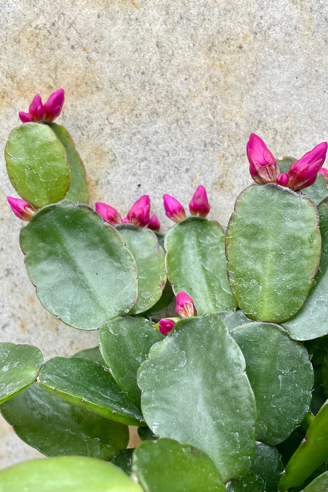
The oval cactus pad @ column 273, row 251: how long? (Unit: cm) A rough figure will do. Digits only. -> 4
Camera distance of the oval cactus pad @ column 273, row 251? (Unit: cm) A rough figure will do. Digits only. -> 24
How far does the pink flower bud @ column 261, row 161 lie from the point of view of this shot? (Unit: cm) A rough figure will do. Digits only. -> 24
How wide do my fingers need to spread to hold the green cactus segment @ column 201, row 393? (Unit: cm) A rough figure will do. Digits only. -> 3
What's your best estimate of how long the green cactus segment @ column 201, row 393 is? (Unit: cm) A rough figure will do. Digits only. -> 5
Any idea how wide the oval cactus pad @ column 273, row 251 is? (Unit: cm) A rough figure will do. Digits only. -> 3
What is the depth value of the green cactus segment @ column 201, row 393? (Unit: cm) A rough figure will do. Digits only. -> 23
